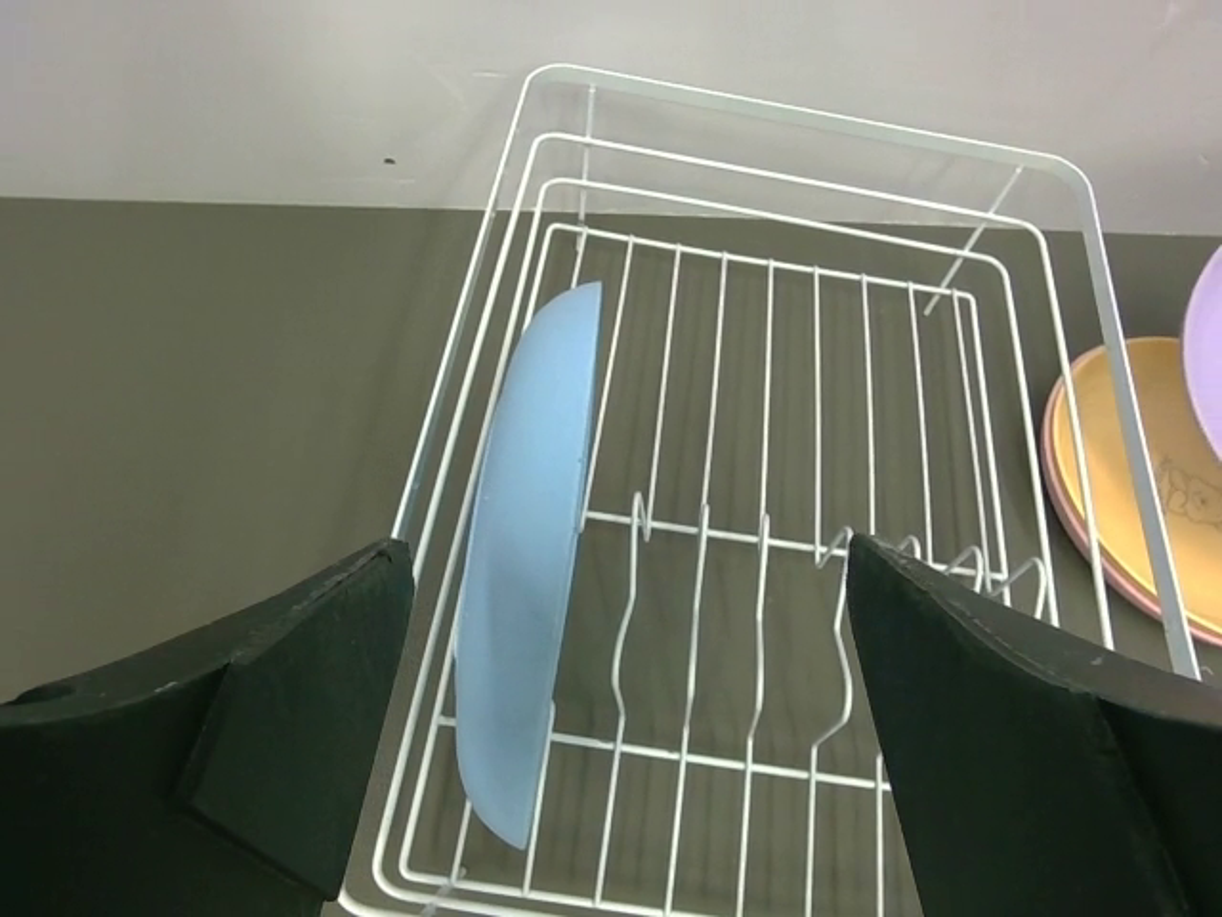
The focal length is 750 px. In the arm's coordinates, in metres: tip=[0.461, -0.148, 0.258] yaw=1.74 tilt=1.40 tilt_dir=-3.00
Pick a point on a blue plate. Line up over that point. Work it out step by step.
Blue plate: pixel (526, 593)
Where the gripper would land: (565, 748)
Error right in the image ≈ -0.020 m
Error up in the image ≈ 0.009 m
Image right, in the arm's axes = (cos(yaw), sin(yaw)) = (cos(1.74), sin(1.74)) = (-0.168, 0.986)
Image up, in the arm's axes = (-sin(yaw), cos(yaw)) = (-0.986, -0.168)
Move = error right × image right + error up × image up = -0.020 × (-0.168, 0.986) + 0.009 × (-0.986, -0.168) = (-0.006, -0.021) m
New position = tip + move = (0.461, -0.148) + (-0.006, -0.021) = (0.455, -0.169) m
Length of the move = √((-0.006)² + (-0.021)²) = 0.022 m
Lined up before moving (within 0.02 m)? 0.022 ≥ 0.02, so no
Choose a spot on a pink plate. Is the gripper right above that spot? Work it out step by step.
Pink plate: pixel (1138, 602)
Where the gripper would land: (565, 748)
Error right in the image ≈ 0.297 m
Error up in the image ≈ 0.074 m
Image right, in the arm's axes = (cos(yaw), sin(yaw)) = (cos(1.74), sin(1.74)) = (-0.168, 0.986)
Image up, in the arm's axes = (-sin(yaw), cos(yaw)) = (-0.986, -0.168)
Move = error right × image right + error up × image up = 0.297 × (-0.168, 0.986) + 0.074 × (-0.986, -0.168) = (-0.123, 0.280) m
New position = tip + move = (0.461, -0.148) + (-0.123, 0.280) = (0.338, 0.132) m
Length of the move = √((-0.123)² + 0.280²) = 0.306 m
Lined up (within 0.02 m)? 0.306 ≥ 0.02, so no
